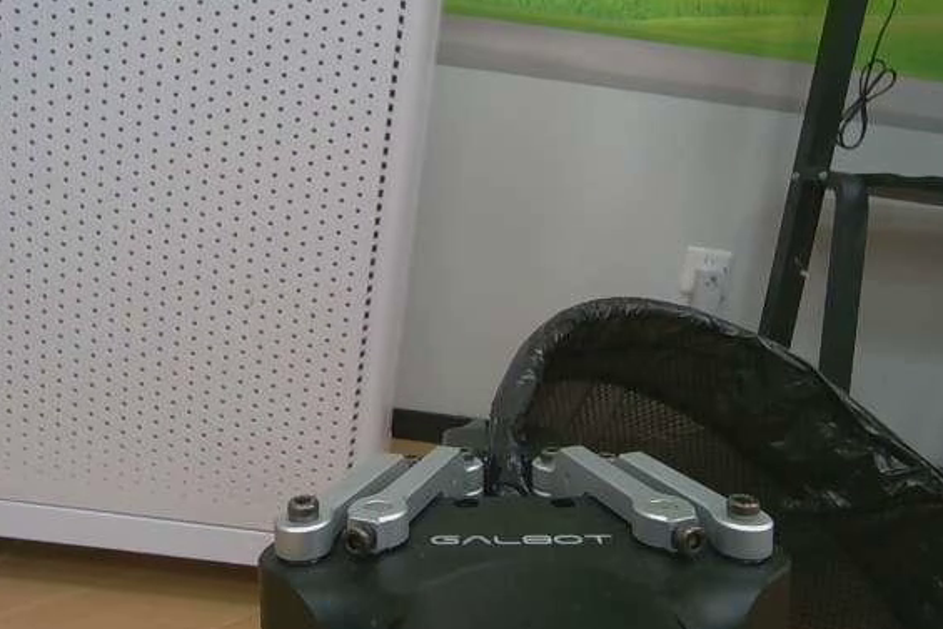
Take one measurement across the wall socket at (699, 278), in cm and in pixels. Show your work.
Physical size ≈ 8.3 cm
Opposite edges: (679, 276), (727, 282)
Apparent size = sqrt((727 - 679)^2 + (282 - 276)^2) = 48 px
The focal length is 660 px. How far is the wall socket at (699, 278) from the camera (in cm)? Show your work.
Depth = focal length * physical size / apparent size = 660 * 8.3 / 48 = 114.1 cm
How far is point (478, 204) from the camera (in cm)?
117.9
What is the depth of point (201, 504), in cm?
70.5
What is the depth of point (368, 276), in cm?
66.5
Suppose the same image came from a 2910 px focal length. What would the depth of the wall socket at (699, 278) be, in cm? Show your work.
Depth = focal length * physical size / apparent size = 2910 * 8.3 / 48 = 503.2 cm
